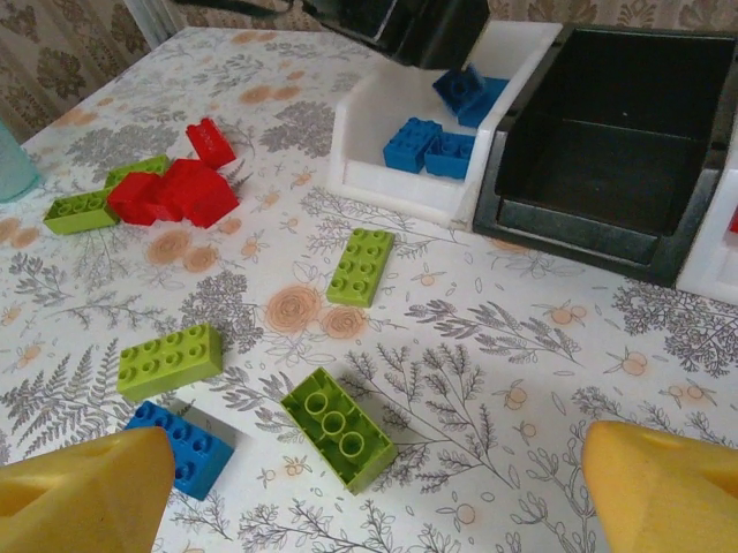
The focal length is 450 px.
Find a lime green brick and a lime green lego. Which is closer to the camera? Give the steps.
Lime green brick: at (157, 164), depth ≈ 45.7 cm
Lime green lego: at (182, 357), depth ≈ 29.3 cm
Depths: 29.3 < 45.7
Closer: lime green lego
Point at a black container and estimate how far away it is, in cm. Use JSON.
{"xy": [608, 154], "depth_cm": 35.1}
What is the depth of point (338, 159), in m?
0.344
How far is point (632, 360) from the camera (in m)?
0.253
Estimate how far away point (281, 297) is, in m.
0.332
